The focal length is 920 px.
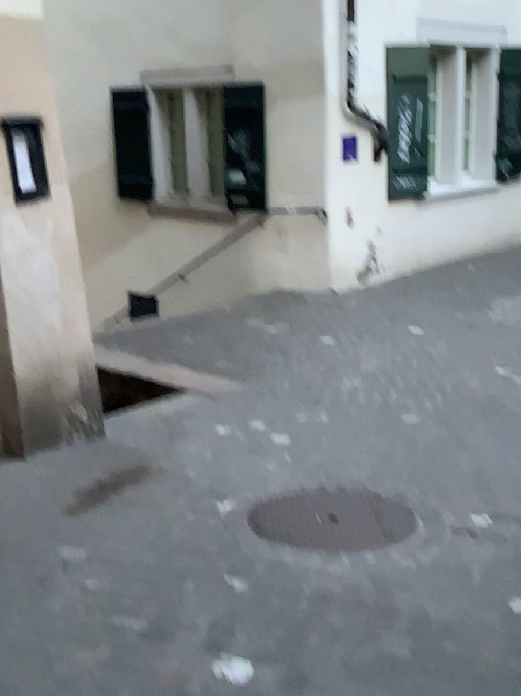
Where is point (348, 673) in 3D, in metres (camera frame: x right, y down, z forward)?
(0.25, 0.92, 2.72)

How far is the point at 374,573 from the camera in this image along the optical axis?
3437mm

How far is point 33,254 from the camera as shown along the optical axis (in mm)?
4826

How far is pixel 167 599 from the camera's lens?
3.17 m

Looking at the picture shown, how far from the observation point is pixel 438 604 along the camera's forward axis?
10.5 feet

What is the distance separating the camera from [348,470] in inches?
184

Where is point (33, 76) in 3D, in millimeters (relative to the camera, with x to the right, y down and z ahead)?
(-1223, -1452, 4832)

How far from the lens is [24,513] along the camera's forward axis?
390cm

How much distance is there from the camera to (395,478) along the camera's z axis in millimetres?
4529

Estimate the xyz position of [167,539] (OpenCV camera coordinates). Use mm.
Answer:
(-368, 746, 3706)

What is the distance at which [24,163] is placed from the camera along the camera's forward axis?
4749 mm

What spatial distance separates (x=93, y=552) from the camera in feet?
11.6
